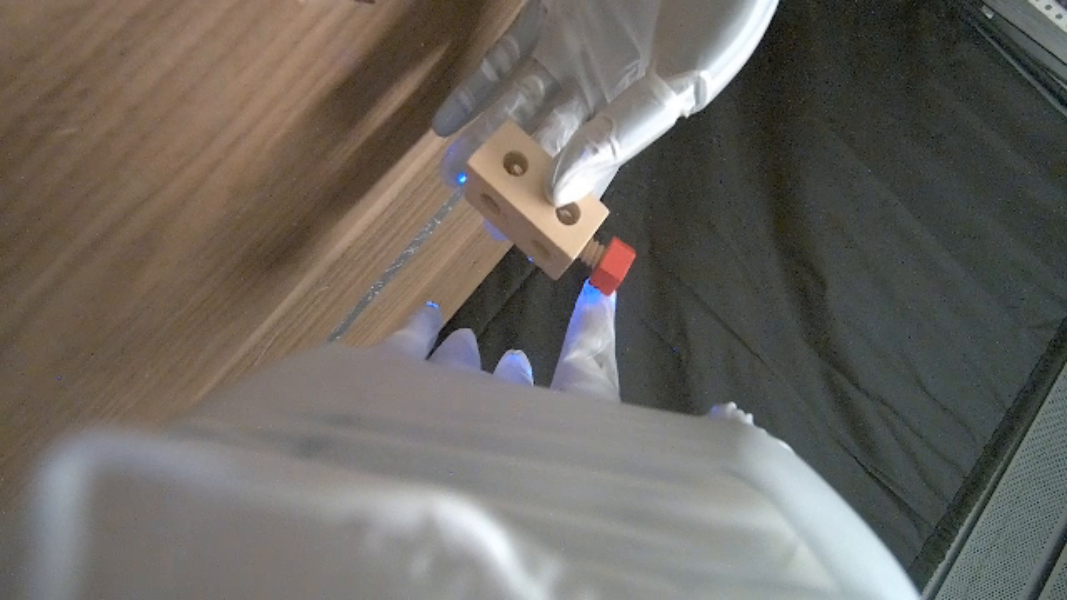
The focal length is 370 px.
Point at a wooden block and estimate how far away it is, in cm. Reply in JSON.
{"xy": [551, 232], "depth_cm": 16.6}
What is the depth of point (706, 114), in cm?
68.8
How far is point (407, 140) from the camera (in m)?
0.255
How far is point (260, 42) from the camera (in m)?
0.149
